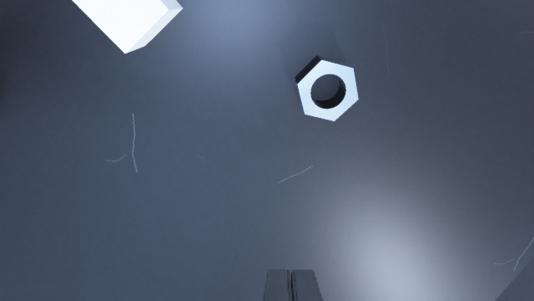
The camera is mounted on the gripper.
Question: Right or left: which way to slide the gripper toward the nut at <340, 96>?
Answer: Right.

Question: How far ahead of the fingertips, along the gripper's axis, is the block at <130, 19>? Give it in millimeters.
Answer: 96 millimeters.

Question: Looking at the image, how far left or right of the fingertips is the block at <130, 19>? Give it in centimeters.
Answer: 8.8 centimeters to the left.

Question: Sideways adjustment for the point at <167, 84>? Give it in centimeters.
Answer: 8.5 centimeters to the left.

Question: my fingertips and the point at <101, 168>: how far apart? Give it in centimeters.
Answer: 19.7 centimeters.

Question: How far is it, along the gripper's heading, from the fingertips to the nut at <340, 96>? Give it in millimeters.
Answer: 123 millimeters.

